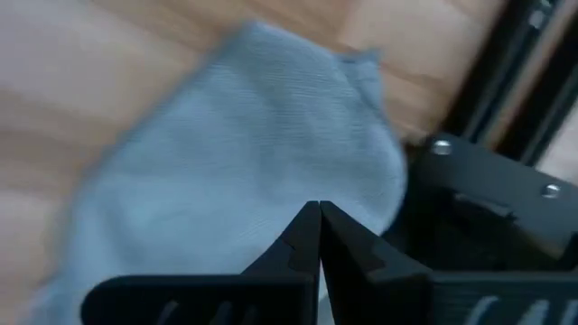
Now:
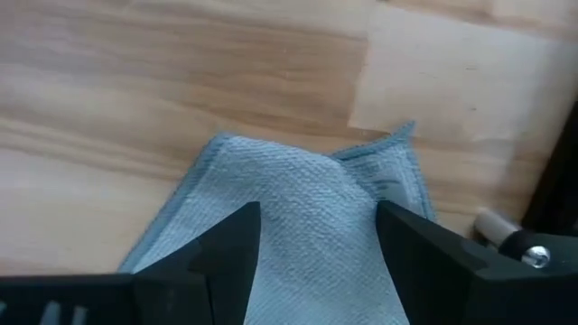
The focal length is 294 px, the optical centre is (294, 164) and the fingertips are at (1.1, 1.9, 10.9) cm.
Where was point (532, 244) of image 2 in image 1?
[439, 139]
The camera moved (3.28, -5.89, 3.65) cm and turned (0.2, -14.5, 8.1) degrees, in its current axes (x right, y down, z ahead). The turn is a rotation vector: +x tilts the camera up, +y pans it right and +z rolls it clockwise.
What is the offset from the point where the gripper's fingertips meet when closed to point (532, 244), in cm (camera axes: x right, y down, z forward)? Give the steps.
Match in image 1: (439, 139)
Lens distortion: small
Without the rotation = (439, 139) rotated by (-0.2, 14.5, -8.1) degrees = (541, 106)
Parallax in y = 106 - 244 = -138 px
Pixels from centre = 106 - 164 = -58 px
Depth = (focal length · move down - pixels from centre · move ahead) / parallax = (294 · (-5.89) - (-58) · 3.65) / (-138) = (-1731.66 - (-211.7)) / (-138) = -1519.96 / (-138) = 11.0 cm
Right of the camera = (x - centre x) · depth / focal length = (532 - 294) · 11.0 / 294 = 8.9 cm
Down from the camera = (y - centre y) · depth / focal length = (244 - 164) · 11.0 / 294 = 3.0 cm
Offset = (right, down, depth) - fingertips = (8.9, 3.0, 11.0) - (1.1, 1.9, 10.9) = (7.8, 1.1, 0.1) cm
Would the fingertips close on that exact spot? no
